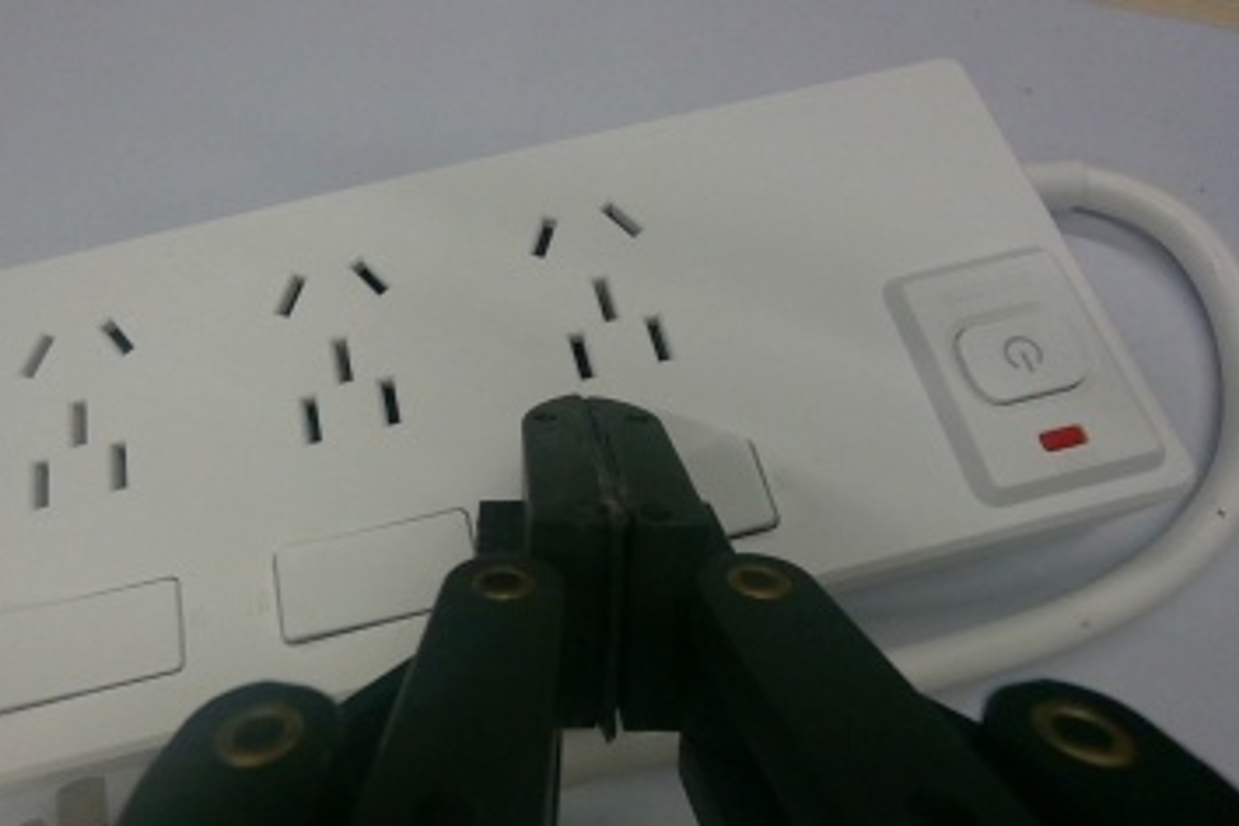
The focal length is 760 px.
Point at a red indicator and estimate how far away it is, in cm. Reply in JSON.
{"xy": [1058, 439], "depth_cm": 11.0}
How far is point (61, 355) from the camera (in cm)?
12.8
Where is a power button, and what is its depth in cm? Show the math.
Position in the image: (1023, 362)
Opposite edges: (969, 370), (1081, 342)
Apparent size = sqrt((1081 - 969)**2 + (370 - 342)**2) = 115 px
Real size ~ 1.8 cm
Distance from the camera = focal length * real size / apparent size = 760 * 1.8 / 115 = 11.9 cm
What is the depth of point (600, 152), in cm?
13.6
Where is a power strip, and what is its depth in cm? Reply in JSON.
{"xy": [159, 442], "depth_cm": 12.1}
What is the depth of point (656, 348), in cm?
12.4
